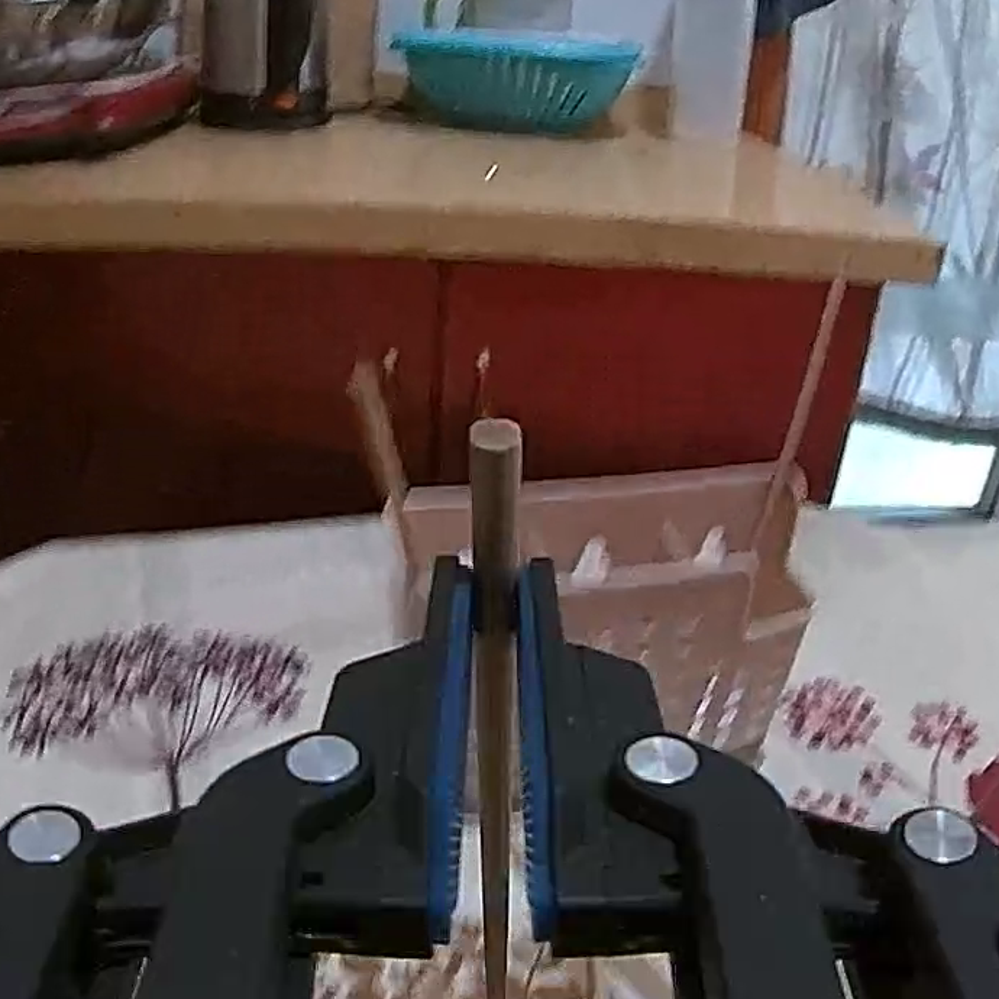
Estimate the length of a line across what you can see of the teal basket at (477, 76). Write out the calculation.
True size ≈ 23.0 cm
Edges: (409, 73), (621, 88)
Apparent size = √((621 - 409)² + (88 - 73)²) = 213 px
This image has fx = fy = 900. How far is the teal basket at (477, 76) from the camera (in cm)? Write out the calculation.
Depth = focal length · true size / apparent size = 900 · 23.0 / 213 = 97.2 cm
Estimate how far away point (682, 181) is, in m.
0.78
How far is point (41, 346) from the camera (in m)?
0.68
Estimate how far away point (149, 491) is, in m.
0.73
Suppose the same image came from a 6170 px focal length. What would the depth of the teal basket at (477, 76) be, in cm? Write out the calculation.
Depth = focal length · true size / apparent size = 6170 · 23.0 / 213 = 666.2 cm
